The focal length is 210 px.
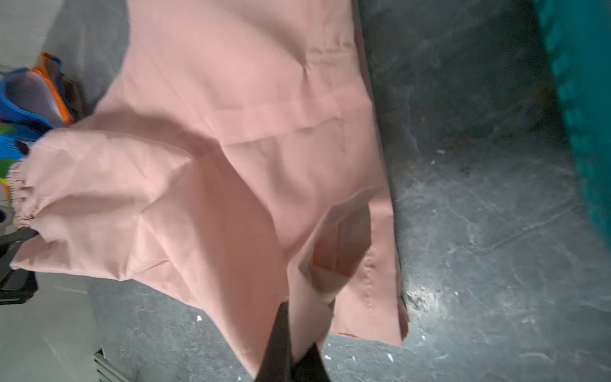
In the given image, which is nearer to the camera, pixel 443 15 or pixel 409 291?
pixel 443 15

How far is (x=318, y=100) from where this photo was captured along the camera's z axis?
154 millimetres

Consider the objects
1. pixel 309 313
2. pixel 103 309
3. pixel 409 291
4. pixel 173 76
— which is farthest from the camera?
pixel 103 309

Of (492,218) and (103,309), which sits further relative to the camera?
(103,309)

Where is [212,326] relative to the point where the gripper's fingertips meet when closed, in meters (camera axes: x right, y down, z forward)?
(-0.110, 0.123, 0.199)

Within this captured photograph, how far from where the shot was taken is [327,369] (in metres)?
0.060

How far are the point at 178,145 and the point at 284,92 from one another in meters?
0.128

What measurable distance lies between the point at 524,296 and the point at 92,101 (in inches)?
22.62

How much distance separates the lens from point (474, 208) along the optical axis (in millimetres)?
132

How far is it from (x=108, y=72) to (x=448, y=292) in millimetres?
485

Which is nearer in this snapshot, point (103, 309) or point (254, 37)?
point (254, 37)

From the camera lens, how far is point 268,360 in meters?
0.063

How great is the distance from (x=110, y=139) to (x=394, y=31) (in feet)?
0.933

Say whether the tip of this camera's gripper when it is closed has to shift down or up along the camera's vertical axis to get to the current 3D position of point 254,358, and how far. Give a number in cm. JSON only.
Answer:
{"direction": "down", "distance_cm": 8.0}

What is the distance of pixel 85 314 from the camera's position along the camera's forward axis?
0.613 meters

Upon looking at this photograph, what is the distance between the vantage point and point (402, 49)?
0.137 meters

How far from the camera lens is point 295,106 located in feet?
0.524

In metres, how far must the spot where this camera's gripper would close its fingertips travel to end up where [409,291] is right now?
0.109

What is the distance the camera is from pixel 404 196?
0.150 metres

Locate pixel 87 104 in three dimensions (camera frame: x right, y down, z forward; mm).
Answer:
(-366, -142, 380)

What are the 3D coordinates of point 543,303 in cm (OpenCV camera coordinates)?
(14.4, 6.1, 12.3)

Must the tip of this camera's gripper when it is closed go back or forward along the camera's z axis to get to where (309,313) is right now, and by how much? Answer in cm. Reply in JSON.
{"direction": "back", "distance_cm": 1.9}

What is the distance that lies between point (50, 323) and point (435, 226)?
0.893 metres

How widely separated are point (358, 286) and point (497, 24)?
16.9 centimetres

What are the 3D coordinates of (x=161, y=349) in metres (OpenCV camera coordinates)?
(-0.237, 0.267, 0.384)

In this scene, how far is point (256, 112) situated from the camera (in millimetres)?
175

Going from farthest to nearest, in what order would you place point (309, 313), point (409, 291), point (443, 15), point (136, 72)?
1. point (136, 72)
2. point (409, 291)
3. point (443, 15)
4. point (309, 313)
